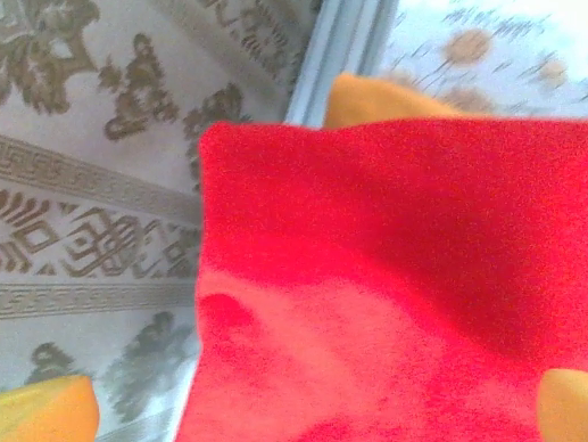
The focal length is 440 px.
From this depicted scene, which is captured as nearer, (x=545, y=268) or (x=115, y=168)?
(x=545, y=268)

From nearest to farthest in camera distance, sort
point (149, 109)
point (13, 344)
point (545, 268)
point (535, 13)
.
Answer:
point (545, 268) < point (13, 344) < point (149, 109) < point (535, 13)

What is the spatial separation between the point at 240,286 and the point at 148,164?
91 mm

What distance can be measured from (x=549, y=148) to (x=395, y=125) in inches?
1.99

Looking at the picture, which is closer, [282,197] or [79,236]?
[282,197]

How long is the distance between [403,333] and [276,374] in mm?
49

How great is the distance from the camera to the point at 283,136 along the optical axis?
0.16 m

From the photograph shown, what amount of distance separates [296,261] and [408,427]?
7.3 cm

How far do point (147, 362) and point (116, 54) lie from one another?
17.2 cm

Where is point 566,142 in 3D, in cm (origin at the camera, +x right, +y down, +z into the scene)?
(8.8, -2.5, 14.0)

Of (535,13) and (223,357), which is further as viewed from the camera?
(535,13)

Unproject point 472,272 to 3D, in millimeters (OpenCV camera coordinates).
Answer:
(65, 19, 158)

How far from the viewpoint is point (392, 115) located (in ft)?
0.59

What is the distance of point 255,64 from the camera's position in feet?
0.91

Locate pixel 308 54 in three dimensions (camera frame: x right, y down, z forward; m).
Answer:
(0.010, -0.117, 0.314)

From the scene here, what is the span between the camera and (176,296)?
0.891 ft

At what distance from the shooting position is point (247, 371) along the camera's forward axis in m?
0.16

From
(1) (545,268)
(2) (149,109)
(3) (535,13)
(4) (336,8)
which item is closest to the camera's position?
(1) (545,268)

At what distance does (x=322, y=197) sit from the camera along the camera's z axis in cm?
16.3

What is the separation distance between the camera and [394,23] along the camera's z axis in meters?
0.26

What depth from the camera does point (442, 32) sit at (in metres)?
0.25

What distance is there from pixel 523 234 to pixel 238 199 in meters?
0.10

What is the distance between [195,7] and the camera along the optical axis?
8.52 inches
